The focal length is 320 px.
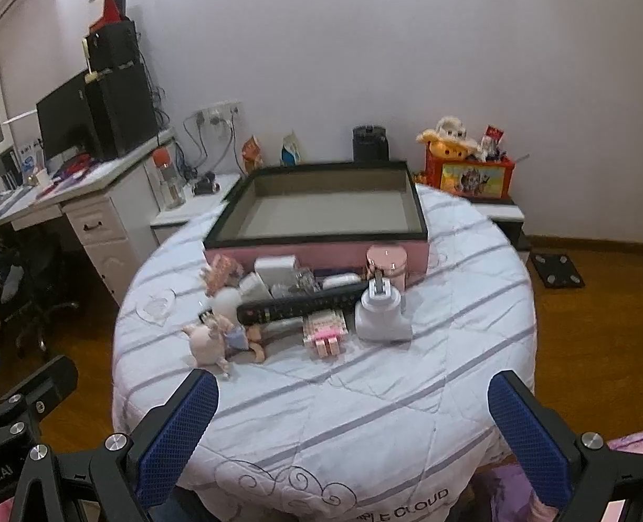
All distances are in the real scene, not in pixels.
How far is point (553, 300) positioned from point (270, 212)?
1.315 meters

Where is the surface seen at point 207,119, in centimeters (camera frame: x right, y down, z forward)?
(-52.1, -63.5, 129.4)

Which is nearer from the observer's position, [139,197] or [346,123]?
[139,197]

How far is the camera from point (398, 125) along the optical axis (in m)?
1.235

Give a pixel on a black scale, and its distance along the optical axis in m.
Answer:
(557, 272), 1.285 m

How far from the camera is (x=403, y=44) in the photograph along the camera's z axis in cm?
102.3

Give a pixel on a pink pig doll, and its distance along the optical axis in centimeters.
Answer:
(208,337), 29.7 centimeters

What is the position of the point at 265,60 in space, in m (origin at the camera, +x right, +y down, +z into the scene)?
(-0.243, -0.821, 1.125)

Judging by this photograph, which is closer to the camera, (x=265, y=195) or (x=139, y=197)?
(x=265, y=195)

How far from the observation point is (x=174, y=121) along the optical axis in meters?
1.319

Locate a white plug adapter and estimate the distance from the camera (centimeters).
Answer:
(381,313), 29.3 centimeters

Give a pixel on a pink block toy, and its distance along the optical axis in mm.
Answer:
(326, 332), 303 mm

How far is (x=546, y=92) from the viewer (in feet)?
3.289

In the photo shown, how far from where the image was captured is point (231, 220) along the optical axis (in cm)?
48.1

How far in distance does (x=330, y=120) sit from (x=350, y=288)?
1.119 m

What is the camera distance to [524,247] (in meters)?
1.068

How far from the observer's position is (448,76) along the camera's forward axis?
3.515 feet

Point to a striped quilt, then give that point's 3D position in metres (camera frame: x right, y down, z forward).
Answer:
[357, 395], at (0.030, 0.117, 0.265)

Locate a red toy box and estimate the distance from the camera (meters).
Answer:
[470,177], 1.084 meters

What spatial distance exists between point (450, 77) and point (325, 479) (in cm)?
135.4

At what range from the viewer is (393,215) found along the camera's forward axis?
489 millimetres

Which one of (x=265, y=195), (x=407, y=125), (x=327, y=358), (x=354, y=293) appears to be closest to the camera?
(x=327, y=358)

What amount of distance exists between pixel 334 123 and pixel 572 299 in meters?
1.344
